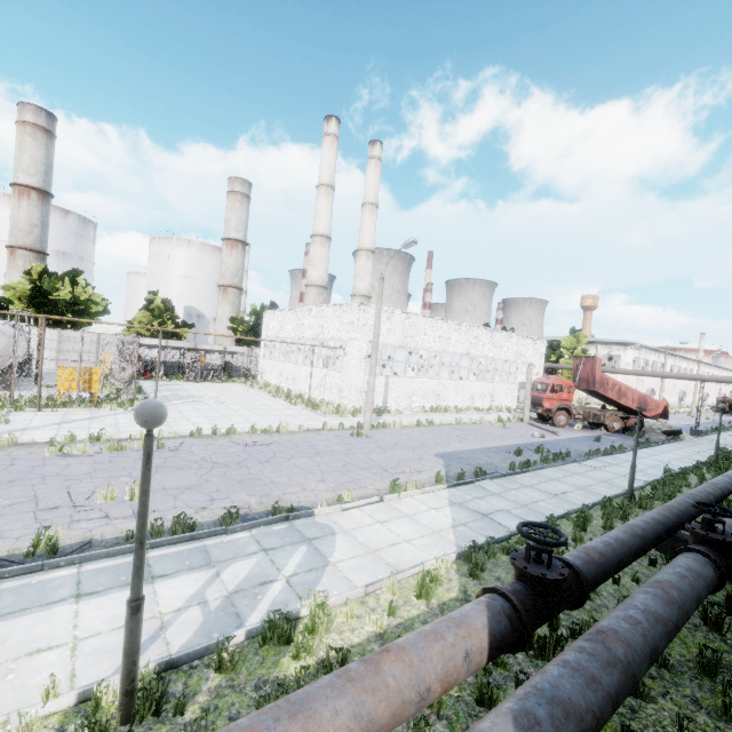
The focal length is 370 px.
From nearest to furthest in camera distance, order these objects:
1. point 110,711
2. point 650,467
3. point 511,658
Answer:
point 110,711
point 511,658
point 650,467

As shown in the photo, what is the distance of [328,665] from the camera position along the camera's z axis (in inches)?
178

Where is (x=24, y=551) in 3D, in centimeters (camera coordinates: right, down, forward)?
(-614, 334, 658)

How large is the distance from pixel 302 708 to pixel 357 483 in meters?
9.04

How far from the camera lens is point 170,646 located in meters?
4.93

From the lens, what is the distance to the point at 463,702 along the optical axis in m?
4.54

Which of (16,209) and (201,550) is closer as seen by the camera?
(201,550)

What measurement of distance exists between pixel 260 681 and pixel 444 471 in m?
10.5

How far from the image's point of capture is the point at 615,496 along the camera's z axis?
511 inches

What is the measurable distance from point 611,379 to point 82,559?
32.8 meters

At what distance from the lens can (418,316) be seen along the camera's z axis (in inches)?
1169

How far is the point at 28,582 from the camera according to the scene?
588 centimetres

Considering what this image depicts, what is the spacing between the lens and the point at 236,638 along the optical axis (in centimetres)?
507

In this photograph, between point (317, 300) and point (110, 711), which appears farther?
point (317, 300)

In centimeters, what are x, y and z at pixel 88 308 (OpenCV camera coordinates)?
(-2792, -581, 3684)

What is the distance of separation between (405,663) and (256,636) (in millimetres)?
2814

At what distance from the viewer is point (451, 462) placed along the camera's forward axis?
15539 mm

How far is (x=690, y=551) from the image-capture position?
6.48 m

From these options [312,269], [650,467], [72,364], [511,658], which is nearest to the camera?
[511,658]

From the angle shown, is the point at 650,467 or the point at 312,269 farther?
the point at 312,269

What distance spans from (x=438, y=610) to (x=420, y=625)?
1.76ft

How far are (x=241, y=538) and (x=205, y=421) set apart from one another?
12.1 m

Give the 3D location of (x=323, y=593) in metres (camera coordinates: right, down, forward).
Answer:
(-0.68, 3.60, 5.80)
